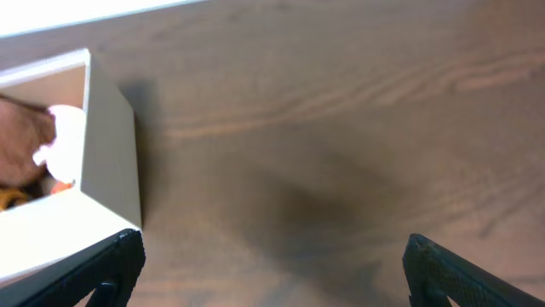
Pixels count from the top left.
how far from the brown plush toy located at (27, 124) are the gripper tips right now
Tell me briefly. 12.9 inches.
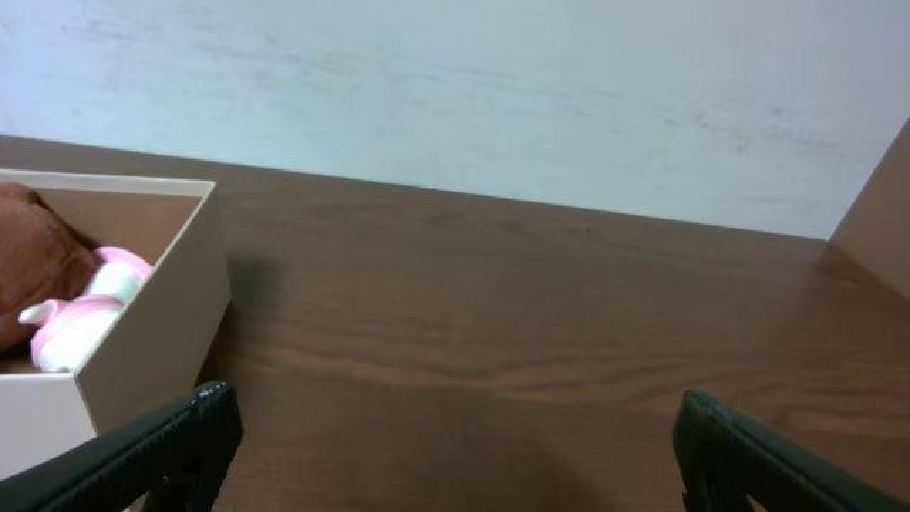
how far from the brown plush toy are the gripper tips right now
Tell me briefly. 11.7 inches.
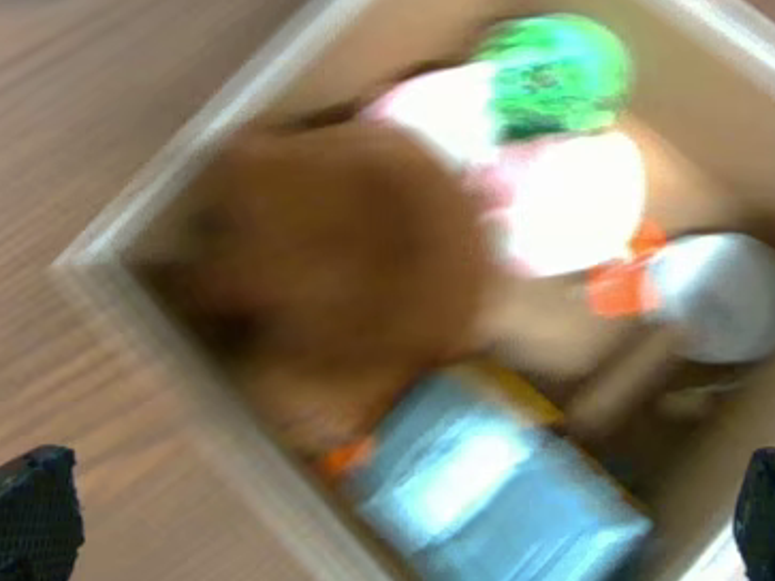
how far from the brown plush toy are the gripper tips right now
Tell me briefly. 4.8 inches.
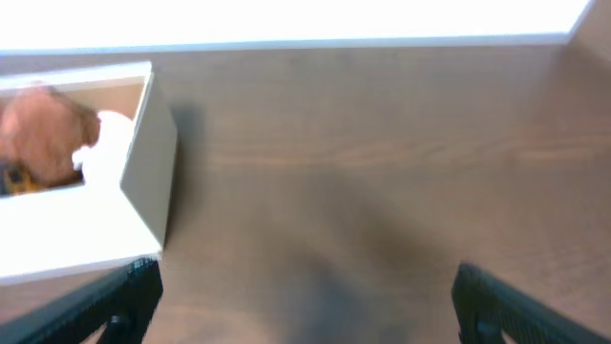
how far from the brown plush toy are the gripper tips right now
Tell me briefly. 13.2 inches.
